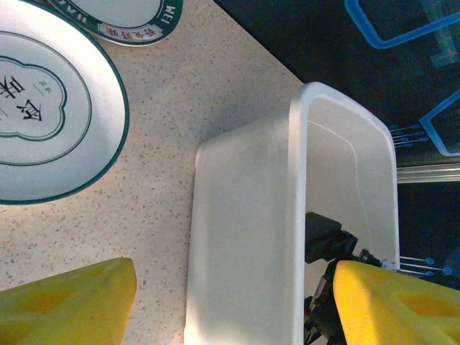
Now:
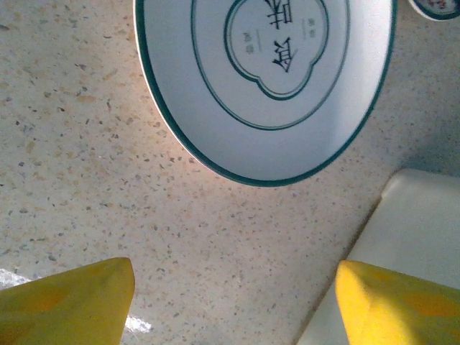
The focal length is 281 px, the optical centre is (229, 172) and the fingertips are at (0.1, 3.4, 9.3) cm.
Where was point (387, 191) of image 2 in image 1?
[196, 162]
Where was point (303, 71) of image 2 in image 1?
[56, 114]
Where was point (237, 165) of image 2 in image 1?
[36, 193]
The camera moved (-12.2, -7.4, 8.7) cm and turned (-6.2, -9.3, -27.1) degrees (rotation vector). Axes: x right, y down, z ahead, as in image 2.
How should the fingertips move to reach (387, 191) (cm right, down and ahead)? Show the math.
Same point in image 1: (196, 162)
Lens distortion: small
Without the rotation = (196, 162) rotated by (6.2, 9.3, 27.1) degrees = (255, 129)
Parallax in x = 255 − 387 = -132 px
Pixels from centre = 255 − 229 = 26 px
Depth = (focal length × move right − pixels from centre × move ahead) ÷ parallax = (281 × (-12.2) − 26 × 8.7) ÷ (-132) = (-3428.2 − 226.2) ÷ (-132) = -3654.4 ÷ (-132) = 27.7 cm
Right of the camera = (x − centre x) × depth ÷ focal length = (387 − 229) × 27.7 ÷ 281 = 15.6 cm
Down from the camera = (y − centre y) × depth ÷ focal length = (191 − 172) × 27.7 ÷ 281 = 1.9 cm
From the fingertips = (right, down, depth) − fingertips = (15.6, 1.9, 27.7) − (0.1, 3.4, 9.3) = (15.5, -1.5, 18.4) cm
Is that point where the fingertips would close? no
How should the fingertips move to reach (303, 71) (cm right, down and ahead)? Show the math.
Same point in image 1: (56, 114)
Lens distortion: small
Without the rotation = (56, 114) rotated by (6.2, 9.3, 27.1) degrees = (156, 27)
Parallax in x = 156 − 303 = -147 px
Pixels from centre = 156 − 229 = -73 px
Depth = (focal length × move right − pixels from centre × move ahead) ÷ parallax = (281 × (-12.2) − (-73) × 8.7) ÷ (-147) = (-3428.2 − (-635.1)) ÷ (-147) = -2793.1 ÷ (-147) = 19.0 cm
Right of the camera = (x − centre x) × depth ÷ focal length = (303 − 229) × 19.0 ÷ 281 = 5.0 cm
Down from the camera = (y − centre y) × depth ÷ focal length = (71 − 172) × 19.0 ÷ 281 = -6.8 cm
From the fingertips = (right, down, depth) − fingertips = (5.0, -6.8, 19.0) − (0.1, 3.4, 9.3) = (4.9, -10.2, 9.7) cm
Is that point where the fingertips would close? no
